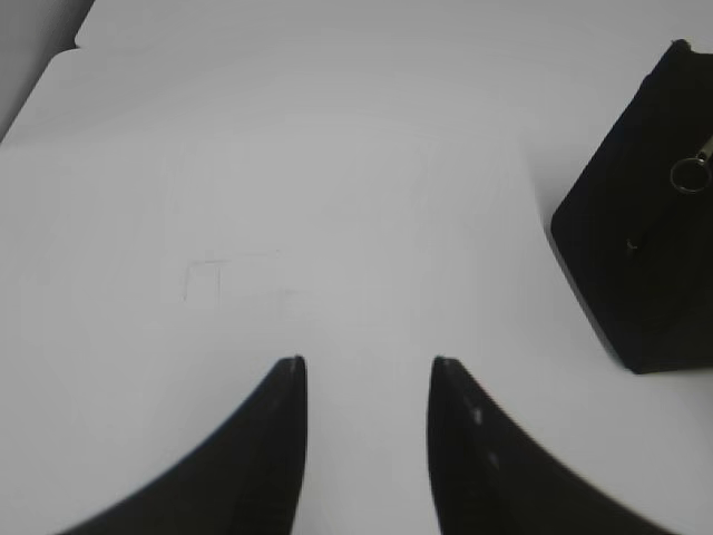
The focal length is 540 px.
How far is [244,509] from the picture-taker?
66 millimetres

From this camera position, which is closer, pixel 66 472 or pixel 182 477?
pixel 182 477

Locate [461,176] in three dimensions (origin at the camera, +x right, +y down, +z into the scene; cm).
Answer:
(8.2, -6.1, 44.2)

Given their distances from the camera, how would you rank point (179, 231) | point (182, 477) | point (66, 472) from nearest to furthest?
point (182, 477) → point (66, 472) → point (179, 231)

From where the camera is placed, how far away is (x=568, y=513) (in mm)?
66

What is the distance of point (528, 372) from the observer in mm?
328

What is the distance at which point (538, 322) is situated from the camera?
0.350 meters

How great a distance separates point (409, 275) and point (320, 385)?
99 mm

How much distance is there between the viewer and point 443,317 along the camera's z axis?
35.2 centimetres

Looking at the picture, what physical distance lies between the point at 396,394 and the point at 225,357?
0.344ft

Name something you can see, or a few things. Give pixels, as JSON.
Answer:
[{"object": "bag", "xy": [641, 256]}]

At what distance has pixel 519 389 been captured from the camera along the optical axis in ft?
1.052

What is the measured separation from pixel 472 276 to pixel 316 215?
124mm

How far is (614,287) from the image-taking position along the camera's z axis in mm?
331

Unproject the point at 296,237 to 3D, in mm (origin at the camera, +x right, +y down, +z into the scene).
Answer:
(-46, -10, 395)

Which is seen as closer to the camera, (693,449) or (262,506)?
(262,506)

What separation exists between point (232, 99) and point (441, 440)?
0.462 m

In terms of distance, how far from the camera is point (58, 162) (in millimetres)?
446
